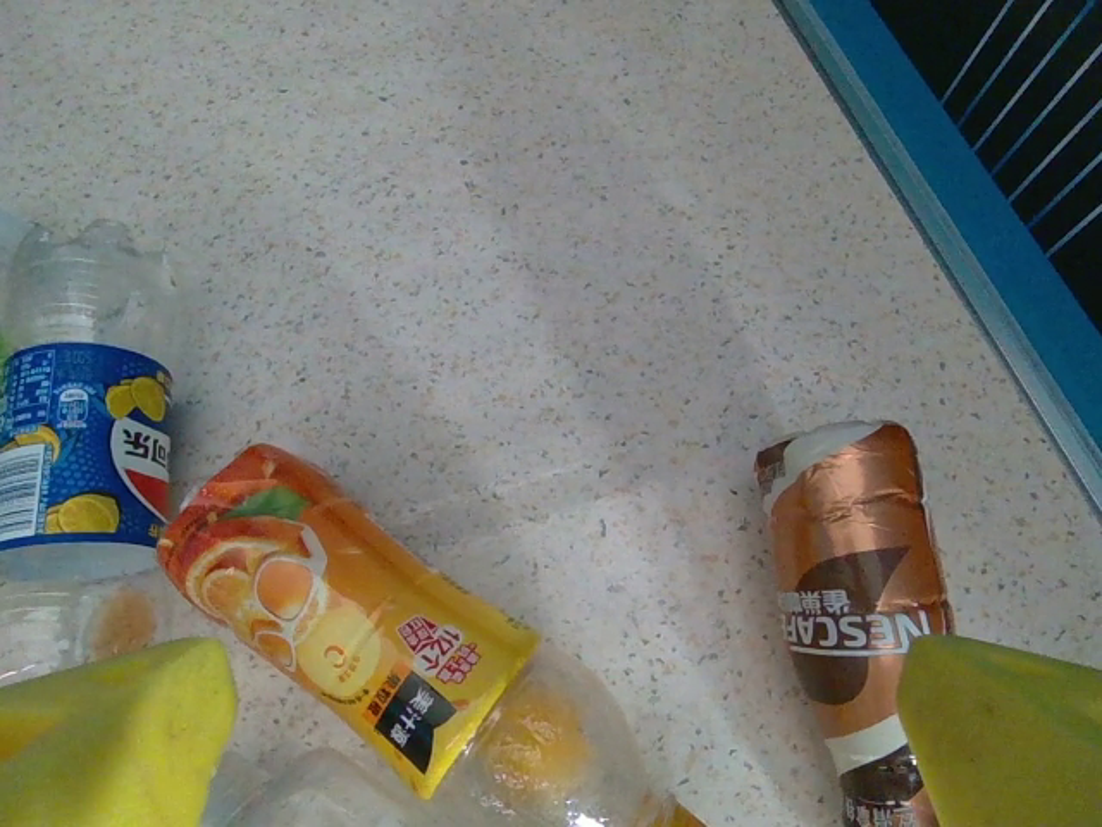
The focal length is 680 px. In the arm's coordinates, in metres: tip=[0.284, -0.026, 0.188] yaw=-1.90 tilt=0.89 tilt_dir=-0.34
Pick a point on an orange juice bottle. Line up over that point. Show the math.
Orange juice bottle: at (346, 622)
Going straight down, the gripper lands at: (559, 701)
Offset right in the image ≈ -0.066 m
Offset up in the image ≈ 0.023 m
Image right, in the arm's axes = (cos(yaw), sin(yaw)) = (cos(-1.90), sin(-1.90)) = (-0.323, -0.946)
Image up, in the arm's axes = (-sin(yaw), cos(yaw)) = (0.946, -0.323)
Move = offset right * image right + offset up * image up = -0.066 * (-0.323, -0.946) + 0.023 * (0.946, -0.323) = (0.043, 0.055) m
New position = tip + move = (0.284, -0.026) + (0.043, 0.055) = (0.327, 0.029) m
Length of the move = sqrt(0.043^2 + 0.055^2) = 0.070 m
Lined up to begin with (within 0.02 m)? 0.070 >= 0.02, so no
